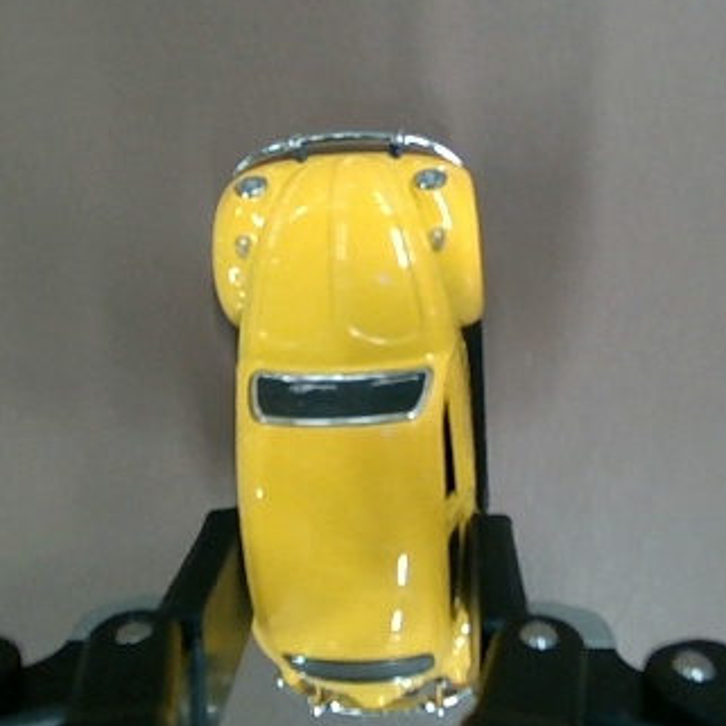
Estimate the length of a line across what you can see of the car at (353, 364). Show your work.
Real span ≈ 9.5 cm
Opposite edges: (340, 135), (374, 713)
Span in pixels = √((374 − 340)² + (713 − 135)²) = 579 px
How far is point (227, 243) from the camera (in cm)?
13.8
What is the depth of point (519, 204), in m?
0.164
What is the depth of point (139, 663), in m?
0.111
